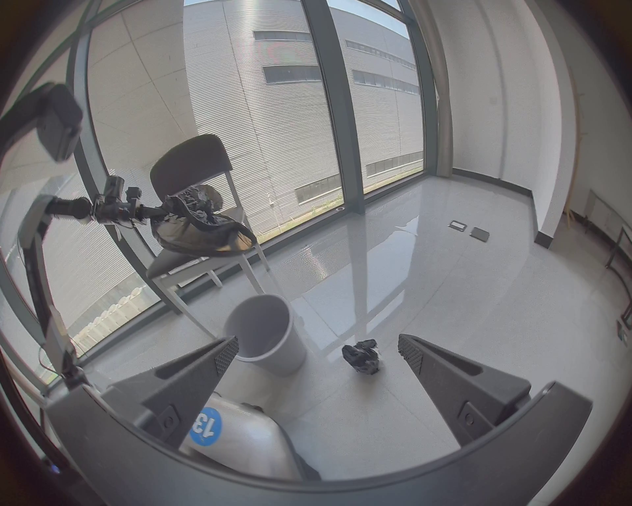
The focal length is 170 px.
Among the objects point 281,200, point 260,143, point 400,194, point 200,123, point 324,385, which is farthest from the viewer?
point 400,194

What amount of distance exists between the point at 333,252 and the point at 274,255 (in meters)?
0.404

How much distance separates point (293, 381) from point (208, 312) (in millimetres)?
623

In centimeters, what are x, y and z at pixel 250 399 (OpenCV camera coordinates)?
(-23.7, 52.8, 47.5)

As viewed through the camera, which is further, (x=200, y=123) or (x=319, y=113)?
(x=319, y=113)

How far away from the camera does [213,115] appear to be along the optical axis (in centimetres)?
68.7

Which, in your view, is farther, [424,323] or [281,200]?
[281,200]

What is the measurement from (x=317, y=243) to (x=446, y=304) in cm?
81.9

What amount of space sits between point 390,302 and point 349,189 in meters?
0.942

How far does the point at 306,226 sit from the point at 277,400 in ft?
3.449

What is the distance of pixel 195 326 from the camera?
76.6 centimetres

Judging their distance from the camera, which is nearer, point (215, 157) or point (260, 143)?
point (215, 157)

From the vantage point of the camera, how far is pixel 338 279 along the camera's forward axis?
2.836 feet

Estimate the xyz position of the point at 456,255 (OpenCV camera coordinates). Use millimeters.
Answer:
(787, 12, 782)

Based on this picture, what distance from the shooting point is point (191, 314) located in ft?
1.920

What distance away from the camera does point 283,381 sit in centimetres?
53.0

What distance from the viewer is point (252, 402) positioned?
467mm

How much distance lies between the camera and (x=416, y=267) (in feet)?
2.616

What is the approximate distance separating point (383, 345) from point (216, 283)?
3.173 feet

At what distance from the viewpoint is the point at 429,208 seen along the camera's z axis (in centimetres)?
121.2

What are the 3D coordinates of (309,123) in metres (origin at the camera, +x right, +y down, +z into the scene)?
(-0.042, -0.884, 0.985)

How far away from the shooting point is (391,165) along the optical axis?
155.1 cm

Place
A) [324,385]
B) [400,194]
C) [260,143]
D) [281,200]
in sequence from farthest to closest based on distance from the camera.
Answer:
[400,194] > [281,200] > [260,143] > [324,385]
